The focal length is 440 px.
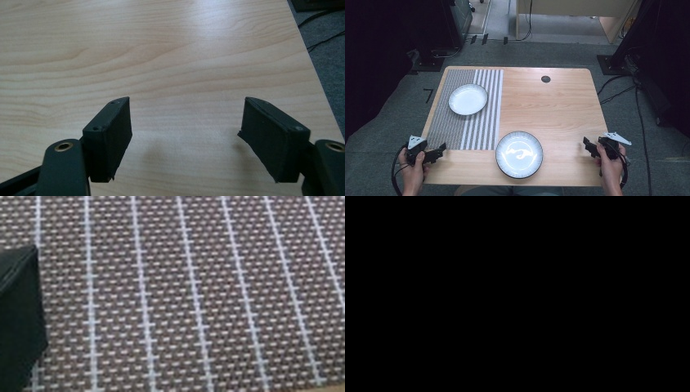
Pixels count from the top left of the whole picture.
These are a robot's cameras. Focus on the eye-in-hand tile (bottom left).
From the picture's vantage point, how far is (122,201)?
0.119m

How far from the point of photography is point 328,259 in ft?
0.385

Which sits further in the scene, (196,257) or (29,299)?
(196,257)

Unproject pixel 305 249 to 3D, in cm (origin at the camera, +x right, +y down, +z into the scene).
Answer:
(3.7, -1.2, 11.8)

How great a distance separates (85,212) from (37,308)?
0.039 m

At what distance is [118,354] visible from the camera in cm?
10.2

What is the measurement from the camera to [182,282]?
0.364 ft

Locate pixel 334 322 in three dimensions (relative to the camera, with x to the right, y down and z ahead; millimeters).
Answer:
(41, 7, 110)

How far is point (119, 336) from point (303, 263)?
0.052 meters

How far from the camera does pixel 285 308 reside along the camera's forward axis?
0.362ft

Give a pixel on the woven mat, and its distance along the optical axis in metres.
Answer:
(215, 205), 0.121 metres

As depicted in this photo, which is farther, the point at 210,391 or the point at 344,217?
the point at 344,217

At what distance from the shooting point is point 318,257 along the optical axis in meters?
0.117

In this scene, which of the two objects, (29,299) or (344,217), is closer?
(29,299)

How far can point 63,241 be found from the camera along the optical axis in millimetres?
112

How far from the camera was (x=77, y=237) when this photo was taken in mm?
113

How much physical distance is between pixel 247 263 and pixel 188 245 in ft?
0.053
